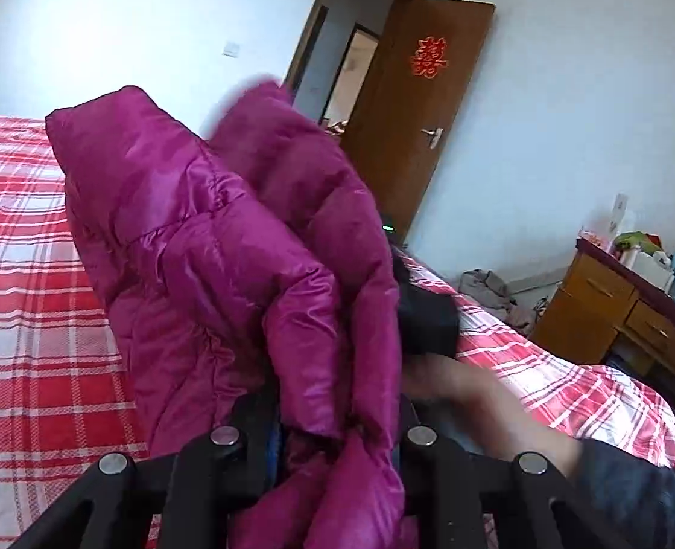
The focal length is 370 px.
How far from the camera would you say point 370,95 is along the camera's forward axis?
263.8 cm

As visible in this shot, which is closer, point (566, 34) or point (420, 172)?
point (566, 34)

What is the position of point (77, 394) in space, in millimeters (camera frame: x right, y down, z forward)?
(-204, 96, 230)

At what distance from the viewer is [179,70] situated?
176.0 cm

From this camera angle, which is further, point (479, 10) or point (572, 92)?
point (479, 10)

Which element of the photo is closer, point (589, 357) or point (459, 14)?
point (589, 357)

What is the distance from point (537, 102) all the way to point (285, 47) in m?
1.577

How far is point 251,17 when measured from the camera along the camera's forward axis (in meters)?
1.797

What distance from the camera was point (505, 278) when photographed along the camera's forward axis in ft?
6.470

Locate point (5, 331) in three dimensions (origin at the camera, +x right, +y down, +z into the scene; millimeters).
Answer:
(-304, 55, 235)

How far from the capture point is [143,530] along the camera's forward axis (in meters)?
0.059

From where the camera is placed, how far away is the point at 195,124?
1998mm

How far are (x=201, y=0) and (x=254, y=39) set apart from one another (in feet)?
1.426

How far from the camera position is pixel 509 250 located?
194.9 cm

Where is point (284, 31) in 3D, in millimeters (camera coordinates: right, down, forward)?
(-317, -1534, 1963)

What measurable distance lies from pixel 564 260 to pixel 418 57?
1.674 meters

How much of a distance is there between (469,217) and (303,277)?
222.8 centimetres

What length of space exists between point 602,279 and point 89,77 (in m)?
2.537

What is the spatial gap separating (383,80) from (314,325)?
2.859 meters

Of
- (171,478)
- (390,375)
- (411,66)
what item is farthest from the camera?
(411,66)

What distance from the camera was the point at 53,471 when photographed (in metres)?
0.166

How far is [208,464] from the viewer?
0.068 meters

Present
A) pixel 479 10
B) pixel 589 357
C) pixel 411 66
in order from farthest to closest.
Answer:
pixel 411 66, pixel 479 10, pixel 589 357
